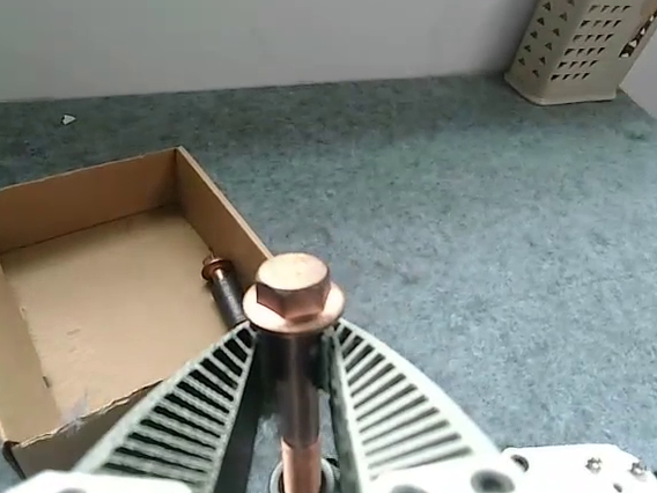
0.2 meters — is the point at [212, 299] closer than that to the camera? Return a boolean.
False
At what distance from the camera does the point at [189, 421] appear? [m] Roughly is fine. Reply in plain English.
The distance between the camera and the point at [189, 421] comes out to 0.09 meters.
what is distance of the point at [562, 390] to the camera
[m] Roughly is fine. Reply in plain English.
The point at [562, 390] appears at a camera distance of 0.34 meters.
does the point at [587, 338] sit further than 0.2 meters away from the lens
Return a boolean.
True
